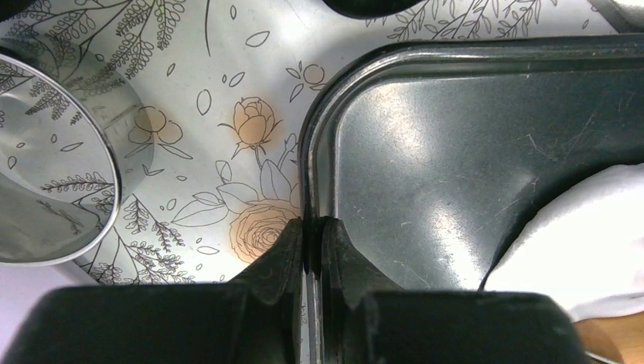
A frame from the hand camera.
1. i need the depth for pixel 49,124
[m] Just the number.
0.122
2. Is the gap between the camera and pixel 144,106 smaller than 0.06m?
no
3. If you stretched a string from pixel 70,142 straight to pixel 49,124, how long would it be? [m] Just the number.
0.009
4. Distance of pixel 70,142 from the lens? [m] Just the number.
0.126
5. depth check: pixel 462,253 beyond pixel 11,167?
yes
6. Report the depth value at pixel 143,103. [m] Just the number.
0.123
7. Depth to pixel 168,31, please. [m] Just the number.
0.112
